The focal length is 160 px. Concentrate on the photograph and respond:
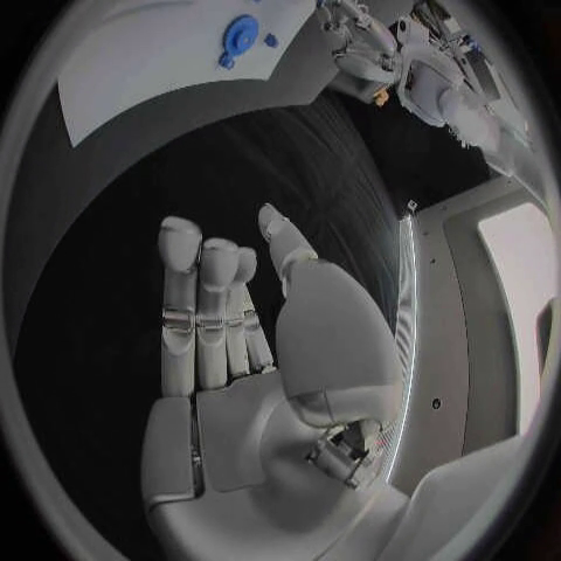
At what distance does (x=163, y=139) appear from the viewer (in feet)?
0.661

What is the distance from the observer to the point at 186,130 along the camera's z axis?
232 mm

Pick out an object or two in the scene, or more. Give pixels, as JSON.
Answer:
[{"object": "board", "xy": [140, 60]}]
